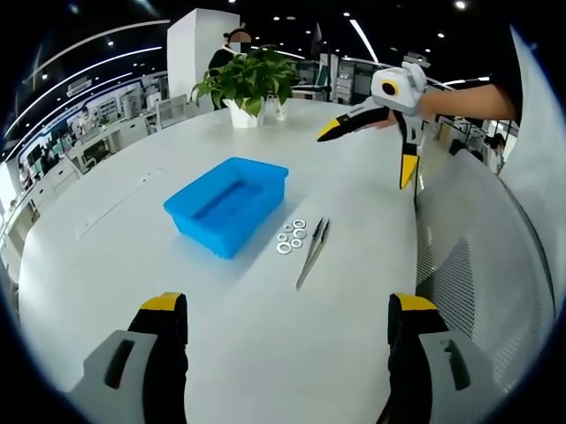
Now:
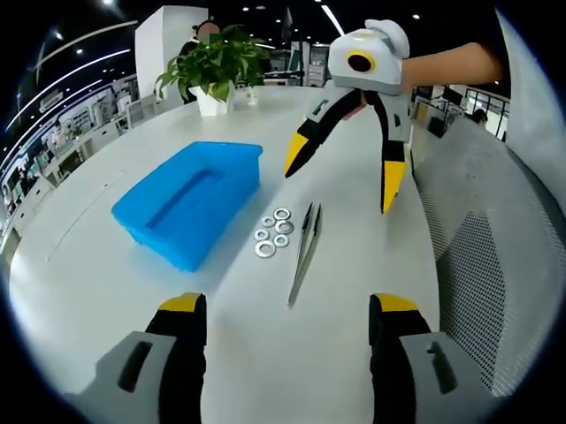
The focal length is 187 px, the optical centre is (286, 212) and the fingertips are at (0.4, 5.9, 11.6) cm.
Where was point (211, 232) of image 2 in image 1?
[245, 231]
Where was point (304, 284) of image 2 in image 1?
[308, 277]
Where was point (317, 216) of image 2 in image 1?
[325, 228]
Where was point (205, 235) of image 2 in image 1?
[241, 232]
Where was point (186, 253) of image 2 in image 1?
[225, 244]
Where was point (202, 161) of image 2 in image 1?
[238, 174]
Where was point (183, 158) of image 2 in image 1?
[223, 170]
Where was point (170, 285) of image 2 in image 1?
[210, 268]
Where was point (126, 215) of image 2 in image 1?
[177, 209]
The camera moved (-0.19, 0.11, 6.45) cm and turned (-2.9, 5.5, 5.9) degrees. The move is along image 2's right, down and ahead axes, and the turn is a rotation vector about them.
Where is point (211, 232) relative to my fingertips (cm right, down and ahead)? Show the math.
Same point in image 1: (245, 231)
Lens distortion: too large to triangulate
Estimated depth: about 16.6 cm
Right of the camera: about -7.1 cm
Down from the camera: about 1.9 cm
Offset = (right, down, depth) - fingertips = (-7.1, 1.9, 16.6) - (0.4, 5.9, 11.6) = (-7.5, -4.0, 5.0) cm
Between the fingers? no
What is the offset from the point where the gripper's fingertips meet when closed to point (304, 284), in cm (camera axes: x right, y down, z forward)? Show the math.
Same point in image 1: (308, 277)
Lens distortion: small
Without the rotation = (308, 277) rotated by (2.9, -5.5, -5.9) degrees = (296, 264)
Parallax in y = 264 - 284 = -20 px
Pixels from centre = 264 - 212 = 52 px
Depth = (focal length * move down - pixels from centre * move ahead) / parallax = (187 * 0.11 - 52 * 6.45) / (-20) = (20.57 - 335.4) / (-20) = -314.83 / (-20) = 15.7 cm
Right of the camera: about 1.6 cm
Down from the camera: about 6.4 cm
Offset = (right, down, depth) - fingertips = (1.6, 6.4, 15.7) - (0.4, 5.9, 11.6) = (1.2, 0.5, 4.1) cm
Between the fingers? no
